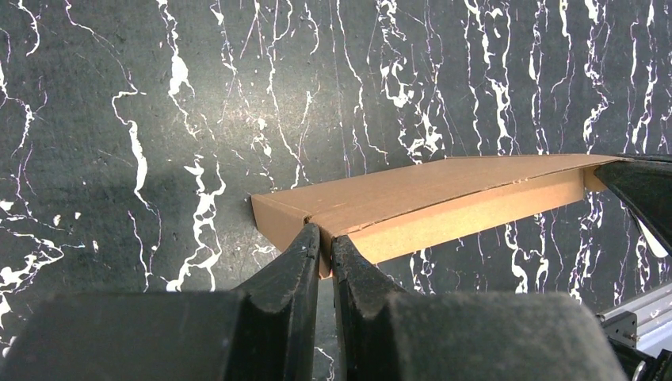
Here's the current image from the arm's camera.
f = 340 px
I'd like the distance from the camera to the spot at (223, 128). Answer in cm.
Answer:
About 26.2 cm.
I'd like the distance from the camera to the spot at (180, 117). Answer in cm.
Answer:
About 24.9 cm.
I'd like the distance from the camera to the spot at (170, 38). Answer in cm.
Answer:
About 24.2 cm.
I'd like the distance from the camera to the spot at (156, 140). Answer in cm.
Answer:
About 24.5 cm.
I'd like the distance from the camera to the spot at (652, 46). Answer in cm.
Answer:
About 46.9 cm.
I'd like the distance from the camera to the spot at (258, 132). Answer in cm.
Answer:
About 27.2 cm.
